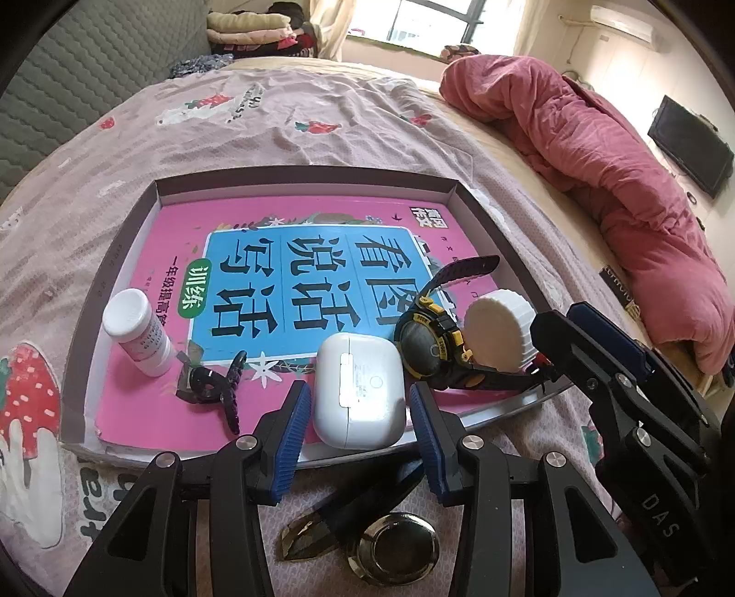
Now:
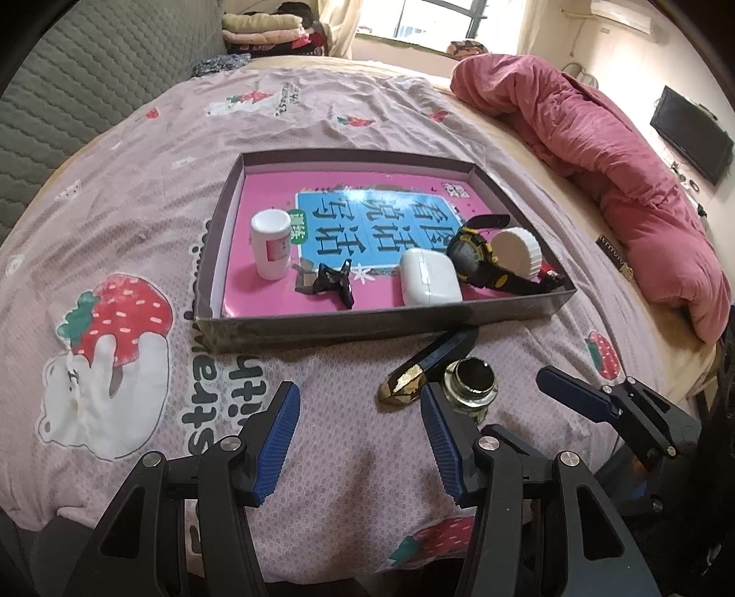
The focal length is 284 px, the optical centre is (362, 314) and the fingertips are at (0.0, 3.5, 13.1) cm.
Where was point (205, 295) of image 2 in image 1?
[70, 401]
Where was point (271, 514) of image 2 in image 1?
out of view
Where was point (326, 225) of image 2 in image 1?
[233, 285]
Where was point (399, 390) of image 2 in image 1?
[295, 554]
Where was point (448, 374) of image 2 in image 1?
[365, 541]
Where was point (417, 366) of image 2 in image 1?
[324, 524]
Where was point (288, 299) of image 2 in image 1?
[166, 409]
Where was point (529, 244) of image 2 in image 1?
[521, 315]
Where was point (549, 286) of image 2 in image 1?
[547, 376]
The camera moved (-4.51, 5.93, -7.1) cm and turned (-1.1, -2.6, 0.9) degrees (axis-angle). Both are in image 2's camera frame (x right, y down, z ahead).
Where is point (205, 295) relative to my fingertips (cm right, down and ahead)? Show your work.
In image 1: (70, 401)
Lens distortion: too large to triangulate
Depth by eye ≈ 16.0 cm
Right of the camera ≈ -10.0 cm
Down from the camera ≈ -1.3 cm
Offset = (right, down, depth) - fingertips = (-10.0, -1.3, 16.0) - (0.0, 3.5, 13.1) = (-10.0, -4.8, 2.9) cm
Is that point where the fingertips would close? no
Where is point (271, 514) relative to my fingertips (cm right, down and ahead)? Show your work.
In image 1: out of view, so can't triangulate
Depth by eye ≈ 12.2 cm
Right of the camera ≈ -5.0 cm
Down from the camera ≈ 11.0 cm
Offset = (right, down, depth) - fingertips = (-5.0, 11.0, 12.2) - (0.0, 3.5, 13.1) = (-5.0, 7.5, -0.9) cm
Is that point where the fingertips would close? no
